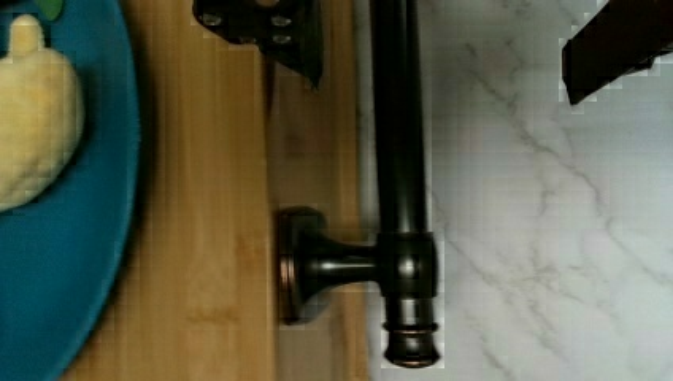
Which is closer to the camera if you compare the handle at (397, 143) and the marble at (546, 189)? It's the handle.
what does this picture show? it shows a dark metal handle on the side of a light wooden board or tray, with part of a blue plate on the wood and a white marble-look surface beside it.
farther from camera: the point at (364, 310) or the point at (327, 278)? The point at (364, 310) is deeper.
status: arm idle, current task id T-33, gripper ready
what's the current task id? it's T-33.
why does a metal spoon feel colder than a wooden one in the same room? metal conducts heat away from your hand faster than wood does.
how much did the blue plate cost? i can't tell its price from a photo.
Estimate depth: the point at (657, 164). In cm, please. Roughly 25.7 cm from the viewpoint.
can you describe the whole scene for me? a light wooden board or tray with a dark, bronze-looking bar handle sits next to a white surface with grey marble-like veins. on the left, part of a blue plate holds a pale yellow, rounded item with a short stub on top. dark gripper parts poke in from the top edge and the upper right.
